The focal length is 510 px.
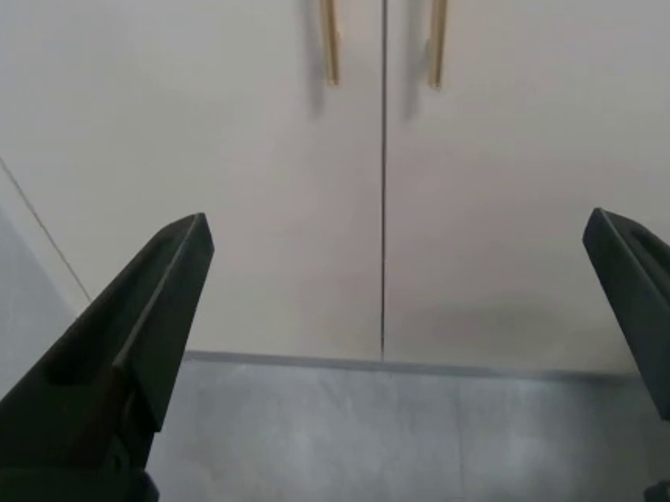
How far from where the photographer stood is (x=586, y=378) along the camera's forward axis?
28.36 inches

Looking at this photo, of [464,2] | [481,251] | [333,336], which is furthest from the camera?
[333,336]

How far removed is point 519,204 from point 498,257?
65 mm

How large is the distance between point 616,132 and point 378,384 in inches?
19.19

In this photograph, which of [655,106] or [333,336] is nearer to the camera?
[655,106]

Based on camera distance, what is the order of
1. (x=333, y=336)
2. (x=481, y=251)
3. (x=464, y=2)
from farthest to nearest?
(x=333, y=336)
(x=481, y=251)
(x=464, y=2)

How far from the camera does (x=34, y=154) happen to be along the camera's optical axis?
46.5 centimetres

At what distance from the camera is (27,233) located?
58.7 cm

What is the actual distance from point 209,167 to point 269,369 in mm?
407

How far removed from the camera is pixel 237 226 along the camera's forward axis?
500 millimetres

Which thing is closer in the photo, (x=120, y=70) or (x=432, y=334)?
(x=120, y=70)

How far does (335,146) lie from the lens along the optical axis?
1.353 feet

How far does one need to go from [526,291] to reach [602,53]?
0.799ft

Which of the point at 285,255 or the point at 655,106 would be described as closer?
the point at 655,106

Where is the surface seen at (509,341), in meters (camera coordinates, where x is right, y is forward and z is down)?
(0.207, 0.594, 0.107)

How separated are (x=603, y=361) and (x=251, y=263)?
436 millimetres

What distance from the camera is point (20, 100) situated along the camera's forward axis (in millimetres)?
426

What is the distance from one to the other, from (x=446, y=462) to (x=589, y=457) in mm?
192

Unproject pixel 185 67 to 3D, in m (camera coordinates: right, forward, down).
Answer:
(-0.110, 0.383, -0.136)

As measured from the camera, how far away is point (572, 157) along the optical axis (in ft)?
1.29

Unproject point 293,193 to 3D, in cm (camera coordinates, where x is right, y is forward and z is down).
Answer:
(-3.7, 45.3, -5.1)

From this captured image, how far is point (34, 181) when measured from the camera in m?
0.49

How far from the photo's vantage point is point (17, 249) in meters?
0.59
